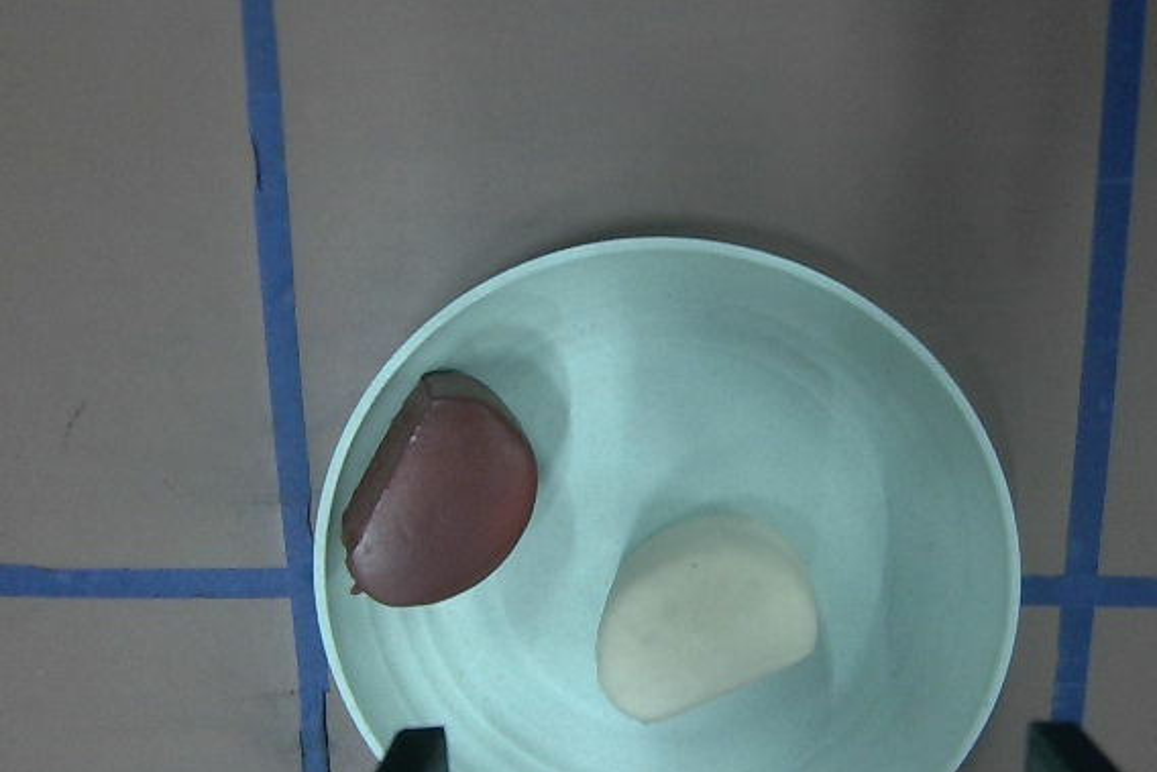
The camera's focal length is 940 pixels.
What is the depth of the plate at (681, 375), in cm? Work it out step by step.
Physical span ~ 19.6 cm
Edge pixels: (316, 565), (1017, 565)
Span in the image = 1017 - 316 = 701 px
Depth = focal length * physical span / span in the image = 940 * 19.6 / 701 = 26.3 cm
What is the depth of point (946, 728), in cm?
27.4
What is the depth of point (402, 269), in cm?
27.7
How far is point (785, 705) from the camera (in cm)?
29.4
